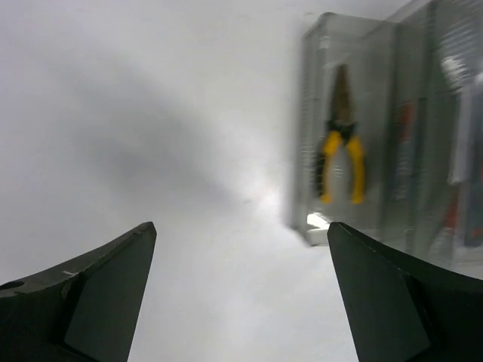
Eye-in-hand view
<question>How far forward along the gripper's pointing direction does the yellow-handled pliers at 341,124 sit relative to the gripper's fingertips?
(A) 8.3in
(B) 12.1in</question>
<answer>(A)</answer>
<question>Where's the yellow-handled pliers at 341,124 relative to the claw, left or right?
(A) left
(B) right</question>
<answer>(B)</answer>
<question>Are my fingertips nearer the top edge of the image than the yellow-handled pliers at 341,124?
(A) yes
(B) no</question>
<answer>(B)</answer>
